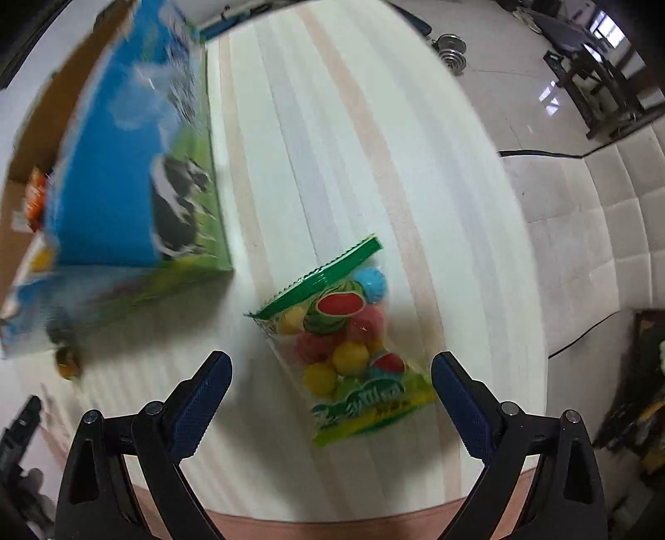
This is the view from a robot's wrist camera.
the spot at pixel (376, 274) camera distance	0.127 m
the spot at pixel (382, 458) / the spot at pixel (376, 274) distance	0.115 m
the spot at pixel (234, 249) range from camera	0.142 m
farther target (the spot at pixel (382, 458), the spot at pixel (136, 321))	the spot at pixel (136, 321)
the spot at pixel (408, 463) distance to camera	0.129 m
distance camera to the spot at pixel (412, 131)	0.128 m
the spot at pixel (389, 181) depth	0.130 m
